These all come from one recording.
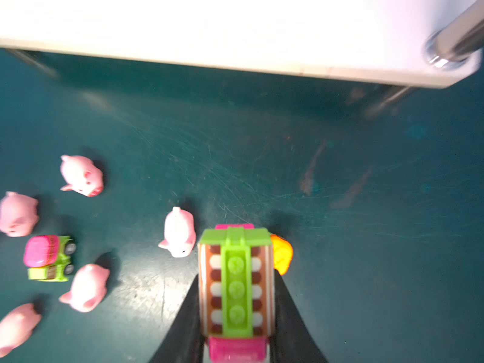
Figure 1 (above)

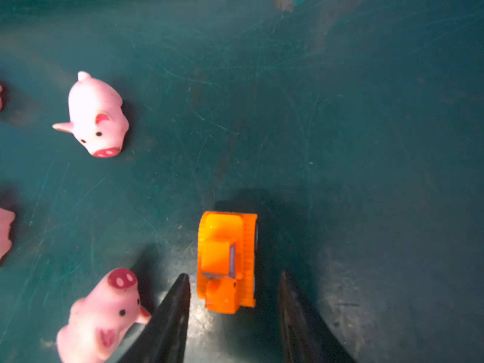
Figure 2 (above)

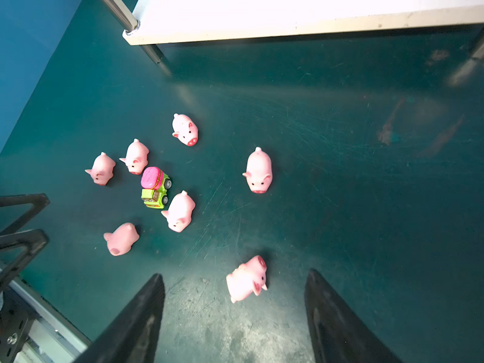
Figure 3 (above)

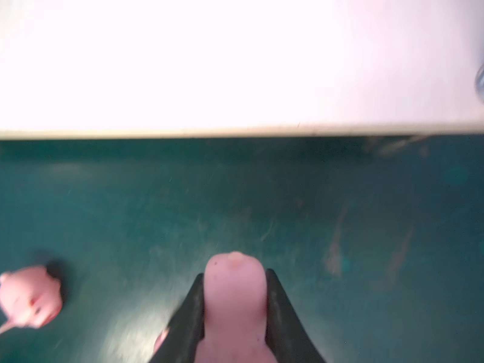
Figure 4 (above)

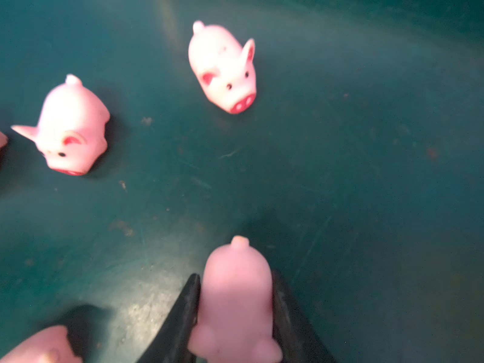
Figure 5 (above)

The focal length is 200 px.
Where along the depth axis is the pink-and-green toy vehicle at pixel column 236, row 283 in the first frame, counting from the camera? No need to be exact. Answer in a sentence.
The camera sees the pink-and-green toy vehicle at pixel column 236, row 283 in the first frame at a depth of 7cm.
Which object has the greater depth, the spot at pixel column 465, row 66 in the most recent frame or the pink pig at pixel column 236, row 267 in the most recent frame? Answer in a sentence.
Of the spot at pixel column 465, row 66 in the most recent frame and the pink pig at pixel column 236, row 267 in the most recent frame, the one sitting further away is the spot at pixel column 465, row 66 in the most recent frame.
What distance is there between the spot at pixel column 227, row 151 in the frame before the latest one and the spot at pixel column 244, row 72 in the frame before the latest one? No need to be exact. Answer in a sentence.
A straight line from the spot at pixel column 227, row 151 in the frame before the latest one to the spot at pixel column 244, row 72 in the frame before the latest one would be 7cm long.
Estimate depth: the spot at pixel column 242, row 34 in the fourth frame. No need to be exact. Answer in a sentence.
The camera is separated from the spot at pixel column 242, row 34 in the fourth frame by 13cm.
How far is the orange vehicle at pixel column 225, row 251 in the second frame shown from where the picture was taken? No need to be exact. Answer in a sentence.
Along the camera's viewing axis, the orange vehicle at pixel column 225, row 251 in the second frame shown is 9cm out.
